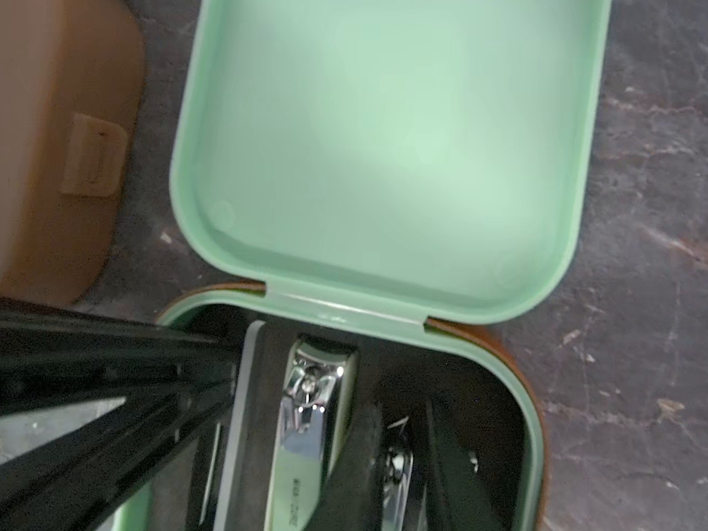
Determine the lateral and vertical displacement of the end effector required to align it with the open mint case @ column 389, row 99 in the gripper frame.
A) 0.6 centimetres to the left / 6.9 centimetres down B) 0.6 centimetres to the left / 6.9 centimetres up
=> B
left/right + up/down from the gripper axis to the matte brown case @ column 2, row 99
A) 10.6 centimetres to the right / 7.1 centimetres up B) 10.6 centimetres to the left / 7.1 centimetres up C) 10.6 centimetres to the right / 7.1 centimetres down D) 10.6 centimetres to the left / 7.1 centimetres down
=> B
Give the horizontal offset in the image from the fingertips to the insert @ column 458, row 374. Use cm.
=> 1.4 centimetres to the right
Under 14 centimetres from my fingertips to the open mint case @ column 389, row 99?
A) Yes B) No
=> A
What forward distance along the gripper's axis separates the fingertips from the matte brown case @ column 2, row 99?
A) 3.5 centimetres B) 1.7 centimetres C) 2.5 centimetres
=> A
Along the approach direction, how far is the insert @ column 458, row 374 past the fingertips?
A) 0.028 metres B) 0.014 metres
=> B
